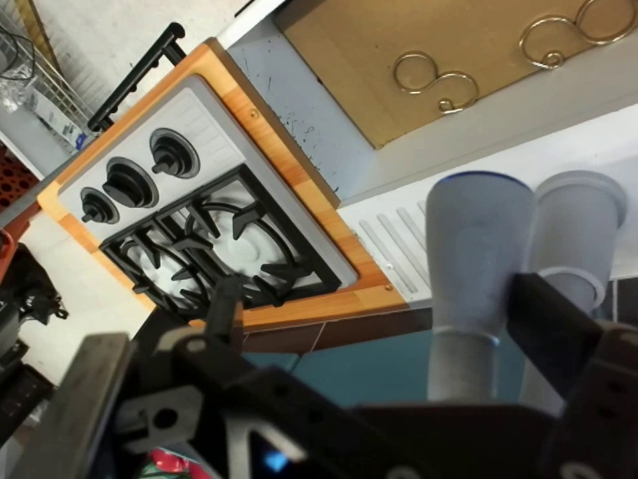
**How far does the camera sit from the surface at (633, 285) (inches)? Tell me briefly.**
The depth of the surface at (633, 285) is 12.8 inches.

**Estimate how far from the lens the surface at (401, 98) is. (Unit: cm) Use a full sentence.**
The camera sees the surface at (401, 98) at a depth of 42.9 centimeters.

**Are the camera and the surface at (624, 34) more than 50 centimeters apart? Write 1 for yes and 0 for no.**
0

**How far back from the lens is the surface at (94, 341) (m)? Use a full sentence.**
The range from the camera to the surface at (94, 341) is 0.109 meters.

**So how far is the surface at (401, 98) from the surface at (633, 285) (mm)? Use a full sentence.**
As the crow flies, the surface at (401, 98) to the surface at (633, 285) is 227 millimeters.

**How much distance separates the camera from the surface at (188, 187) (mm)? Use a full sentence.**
From the viewpoint of this photo, the surface at (188, 187) is 441 millimeters away.

